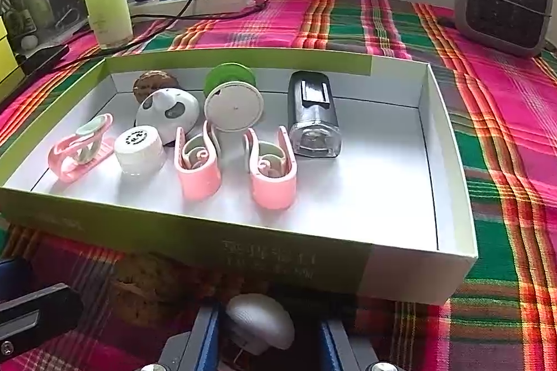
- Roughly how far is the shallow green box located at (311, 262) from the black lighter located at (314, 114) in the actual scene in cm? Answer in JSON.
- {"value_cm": 9}
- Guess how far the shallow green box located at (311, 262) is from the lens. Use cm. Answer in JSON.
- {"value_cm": 12}
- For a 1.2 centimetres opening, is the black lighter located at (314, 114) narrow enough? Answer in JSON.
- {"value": false}
